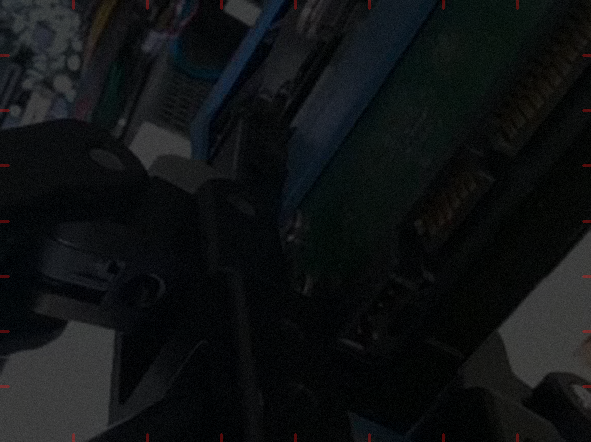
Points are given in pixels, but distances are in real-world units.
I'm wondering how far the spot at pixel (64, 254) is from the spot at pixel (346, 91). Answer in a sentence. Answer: As the crow flies, the spot at pixel (346, 91) to the spot at pixel (64, 254) is 2 inches.
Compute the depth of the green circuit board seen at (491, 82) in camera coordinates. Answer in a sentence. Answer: From the lens, the green circuit board seen at (491, 82) is about 4 inches away.
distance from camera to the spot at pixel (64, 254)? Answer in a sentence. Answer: The estimated depth of the spot at pixel (64, 254) from the camera is 4 inches.
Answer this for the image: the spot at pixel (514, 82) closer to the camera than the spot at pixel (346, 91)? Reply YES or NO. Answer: YES
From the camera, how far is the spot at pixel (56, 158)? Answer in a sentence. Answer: The picture puts the spot at pixel (56, 158) at a depth of 4 inches.
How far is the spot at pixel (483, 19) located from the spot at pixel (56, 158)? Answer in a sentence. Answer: Measured point to point, the spot at pixel (483, 19) and the spot at pixel (56, 158) are 2 inches apart.
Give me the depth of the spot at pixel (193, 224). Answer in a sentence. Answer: Seen from the camera, the spot at pixel (193, 224) lies at a depth of 4 inches.
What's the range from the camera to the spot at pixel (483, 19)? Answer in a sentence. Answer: The camera is separated from the spot at pixel (483, 19) by 4 inches.
